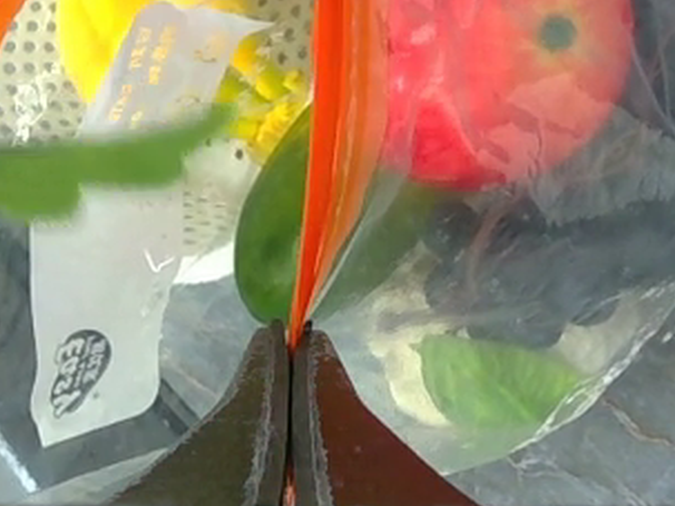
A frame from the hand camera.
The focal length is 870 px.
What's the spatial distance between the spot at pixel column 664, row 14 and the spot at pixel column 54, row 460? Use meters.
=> 0.44 meters
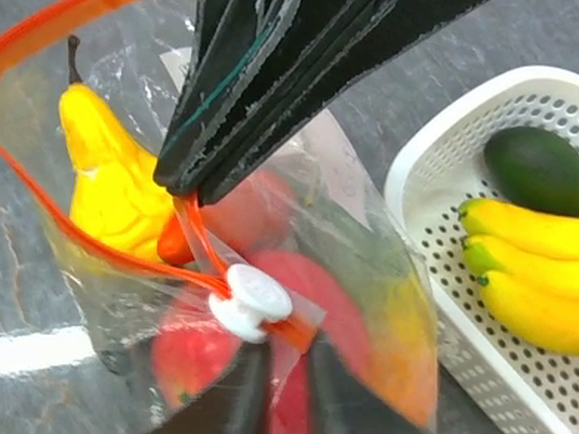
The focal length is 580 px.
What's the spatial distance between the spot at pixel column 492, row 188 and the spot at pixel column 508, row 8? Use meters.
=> 0.23 meters
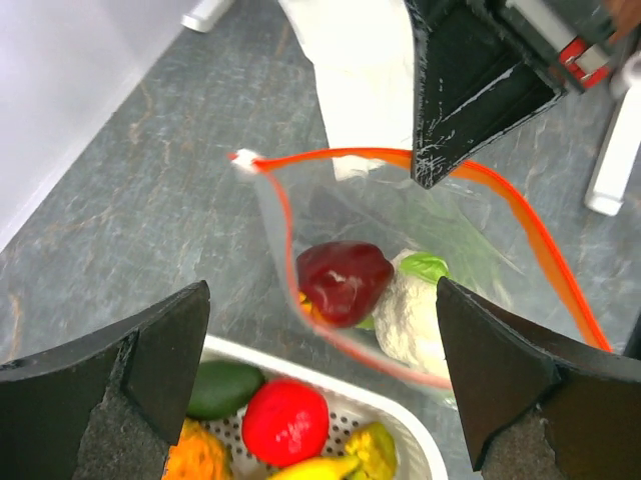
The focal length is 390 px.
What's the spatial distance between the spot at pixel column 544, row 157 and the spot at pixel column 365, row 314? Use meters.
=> 0.31 meters
